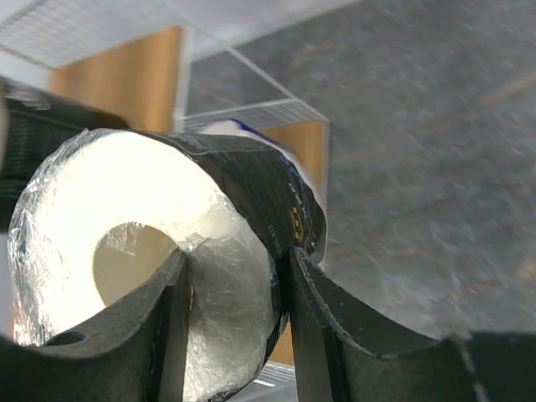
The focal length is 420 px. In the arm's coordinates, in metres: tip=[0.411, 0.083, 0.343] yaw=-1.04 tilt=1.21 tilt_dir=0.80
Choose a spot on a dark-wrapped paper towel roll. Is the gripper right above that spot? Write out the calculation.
Dark-wrapped paper towel roll: at (5, 124)
Where the gripper would land: (240, 255)
Offset right in the picture ≈ -0.141 m
Offset up in the picture ≈ 0.080 m
Picture right, in the arm's axes = (cos(yaw), sin(yaw)) = (cos(-1.04), sin(-1.04)) = (0.506, -0.862)
Picture up, in the arm's axes = (-sin(yaw), cos(yaw)) = (0.862, 0.506)
Move = offset right × picture right + offset up × picture up = -0.141 × (0.506, -0.862) + 0.080 × (0.862, 0.506) = (-0.002, 0.162) m
Target = tip + move = (0.411, 0.083) + (-0.002, 0.162) = (0.409, 0.245) m
Distance to move = √((-0.002)² + 0.162²) = 0.162 m
Lined up (within 0.02 m)? 0.162 ≥ 0.02, so no
